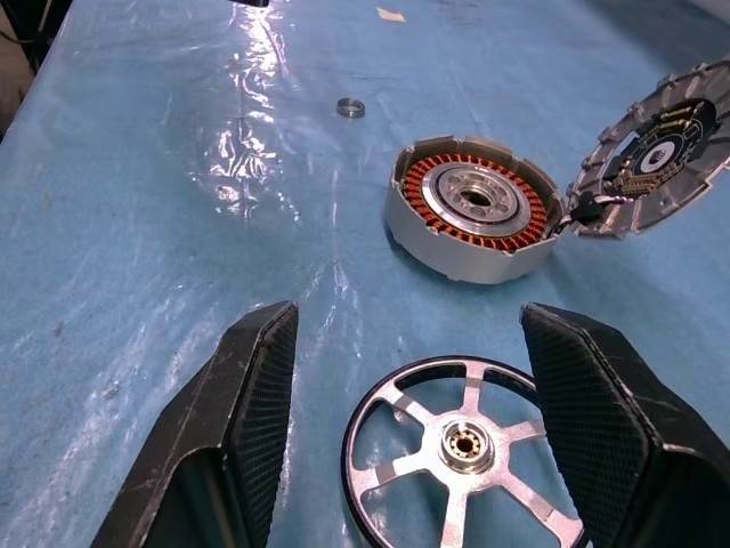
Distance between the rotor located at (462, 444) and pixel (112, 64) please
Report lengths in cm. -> Roughly 35.2 cm.
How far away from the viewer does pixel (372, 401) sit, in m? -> Roughly 0.169 m.
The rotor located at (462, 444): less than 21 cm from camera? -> Yep.
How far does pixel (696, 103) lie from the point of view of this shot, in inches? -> Roughly 7.3 in.
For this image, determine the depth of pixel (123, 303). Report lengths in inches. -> Roughly 7.8 in.
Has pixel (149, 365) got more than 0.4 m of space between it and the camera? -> Nope.
